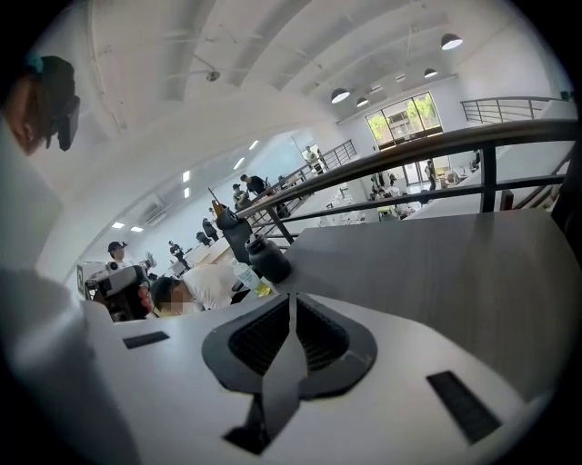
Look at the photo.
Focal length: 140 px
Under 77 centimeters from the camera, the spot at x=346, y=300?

Yes.

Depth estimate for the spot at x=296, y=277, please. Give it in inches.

22.3 inches.

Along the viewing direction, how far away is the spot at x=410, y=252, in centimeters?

35.0 centimeters.

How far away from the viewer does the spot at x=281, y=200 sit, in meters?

1.007 meters.

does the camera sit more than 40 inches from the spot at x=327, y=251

No.

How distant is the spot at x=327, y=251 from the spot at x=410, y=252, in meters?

0.324 meters.

